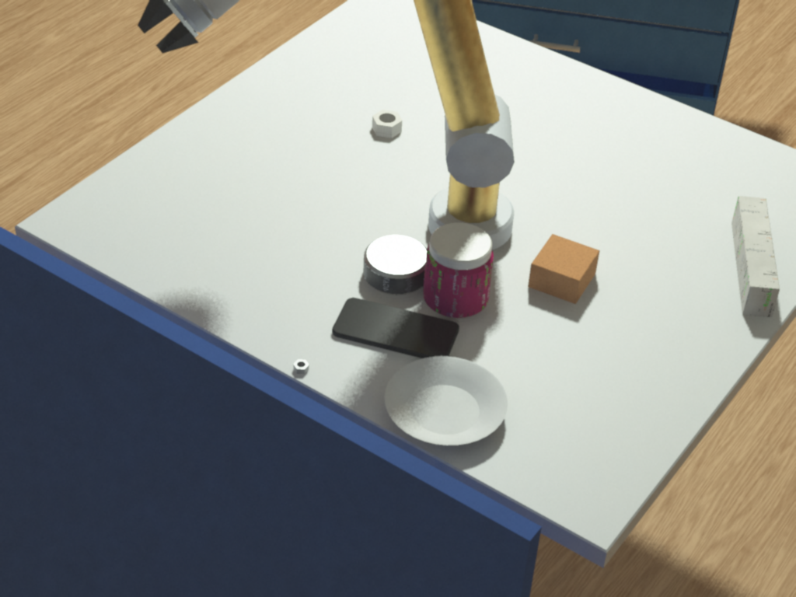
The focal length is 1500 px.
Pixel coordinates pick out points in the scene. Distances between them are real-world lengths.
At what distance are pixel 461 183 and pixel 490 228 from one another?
0.088m

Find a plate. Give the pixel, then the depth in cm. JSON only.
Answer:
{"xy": [445, 400], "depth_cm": 177.6}

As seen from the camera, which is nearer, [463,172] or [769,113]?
[463,172]

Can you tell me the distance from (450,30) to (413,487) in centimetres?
64.1

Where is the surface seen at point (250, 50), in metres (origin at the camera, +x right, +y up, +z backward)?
(-0.348, 0.585, -3.547)

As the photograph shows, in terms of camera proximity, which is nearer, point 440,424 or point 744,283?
point 440,424

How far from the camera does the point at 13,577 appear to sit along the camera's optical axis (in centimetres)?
203.7

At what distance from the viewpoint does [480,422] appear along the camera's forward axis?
1.748 metres

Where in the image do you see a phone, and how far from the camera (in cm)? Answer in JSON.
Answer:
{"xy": [395, 329], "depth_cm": 185.8}

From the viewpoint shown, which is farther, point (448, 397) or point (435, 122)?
point (435, 122)

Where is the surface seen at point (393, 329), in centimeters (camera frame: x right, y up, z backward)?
(-0.5, -3.9, -185.6)

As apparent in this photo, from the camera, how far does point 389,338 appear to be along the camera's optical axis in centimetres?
184.5

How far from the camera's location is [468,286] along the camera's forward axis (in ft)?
6.063

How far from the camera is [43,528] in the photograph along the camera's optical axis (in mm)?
1895

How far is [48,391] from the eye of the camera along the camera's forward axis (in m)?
1.687

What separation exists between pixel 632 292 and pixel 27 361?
2.518ft

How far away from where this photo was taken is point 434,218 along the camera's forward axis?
198.4cm

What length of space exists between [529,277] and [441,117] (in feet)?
1.266

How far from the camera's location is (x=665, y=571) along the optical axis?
2.456m
